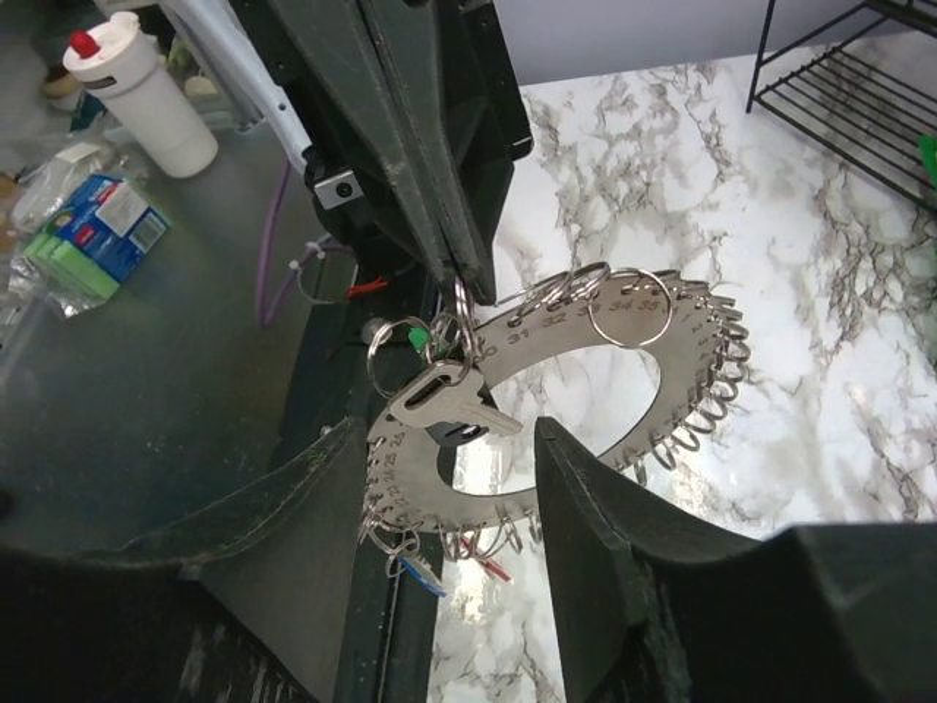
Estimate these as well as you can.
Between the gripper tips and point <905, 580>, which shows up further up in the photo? The gripper tips.
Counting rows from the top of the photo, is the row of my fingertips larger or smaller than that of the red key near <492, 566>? Smaller.
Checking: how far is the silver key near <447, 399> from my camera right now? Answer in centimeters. 15.2 cm.
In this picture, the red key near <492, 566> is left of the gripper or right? Right.
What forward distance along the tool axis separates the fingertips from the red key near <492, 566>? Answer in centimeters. 6.2 cm.
